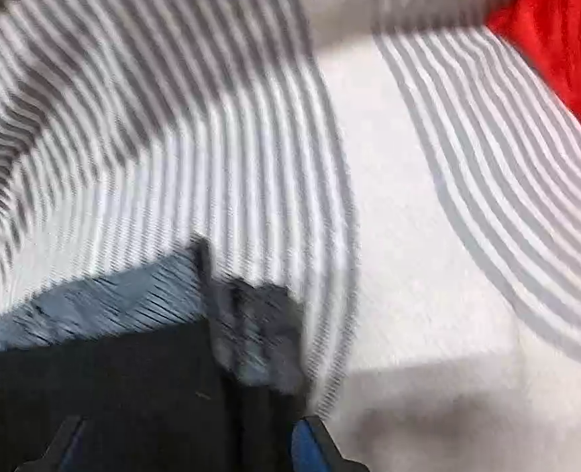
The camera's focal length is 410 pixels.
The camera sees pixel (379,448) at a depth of 0.19 meters.
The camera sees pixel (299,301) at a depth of 0.24 meters.
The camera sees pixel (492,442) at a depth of 0.18 meters.
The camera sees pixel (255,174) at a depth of 0.29 meters.
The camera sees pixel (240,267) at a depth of 0.26 meters.
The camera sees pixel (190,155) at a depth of 0.32 meters.
